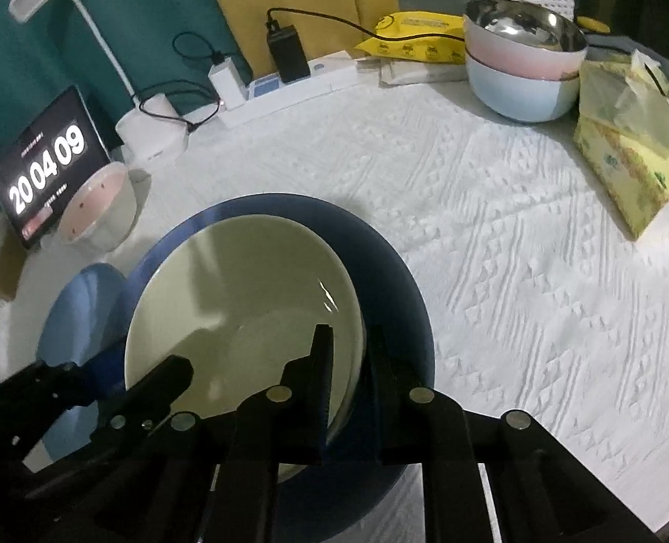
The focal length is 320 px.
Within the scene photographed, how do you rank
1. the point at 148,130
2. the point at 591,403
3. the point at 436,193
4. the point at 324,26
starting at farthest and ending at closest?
the point at 148,130 → the point at 324,26 → the point at 436,193 → the point at 591,403

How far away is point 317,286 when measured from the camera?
0.485 ft

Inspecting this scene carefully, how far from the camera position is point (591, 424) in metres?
0.122

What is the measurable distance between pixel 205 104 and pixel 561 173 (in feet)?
1.556

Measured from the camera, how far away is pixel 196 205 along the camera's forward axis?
0.301 m

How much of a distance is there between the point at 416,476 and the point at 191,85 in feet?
1.696

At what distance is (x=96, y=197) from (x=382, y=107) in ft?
1.231

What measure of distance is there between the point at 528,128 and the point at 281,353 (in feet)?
0.949

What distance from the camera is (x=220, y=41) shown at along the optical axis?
34.0cm

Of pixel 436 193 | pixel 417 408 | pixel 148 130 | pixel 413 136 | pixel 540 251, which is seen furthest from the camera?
pixel 148 130

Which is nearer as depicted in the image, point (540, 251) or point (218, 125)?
point (540, 251)

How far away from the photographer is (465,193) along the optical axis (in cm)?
22.4

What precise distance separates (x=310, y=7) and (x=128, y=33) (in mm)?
252

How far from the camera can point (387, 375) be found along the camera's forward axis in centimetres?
8.9

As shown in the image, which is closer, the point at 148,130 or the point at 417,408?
the point at 417,408

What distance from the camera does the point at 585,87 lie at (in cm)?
15.0

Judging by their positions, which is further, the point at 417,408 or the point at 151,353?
the point at 151,353

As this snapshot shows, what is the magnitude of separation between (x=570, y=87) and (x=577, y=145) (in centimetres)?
5.7

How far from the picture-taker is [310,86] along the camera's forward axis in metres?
0.338

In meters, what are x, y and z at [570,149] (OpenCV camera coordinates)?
(0.216, -0.109, 0.213)

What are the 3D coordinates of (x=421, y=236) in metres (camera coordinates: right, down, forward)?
(0.061, -0.025, 0.217)

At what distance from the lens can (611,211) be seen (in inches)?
6.91

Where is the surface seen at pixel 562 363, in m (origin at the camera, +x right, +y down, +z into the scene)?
(0.134, 0.058, 0.147)
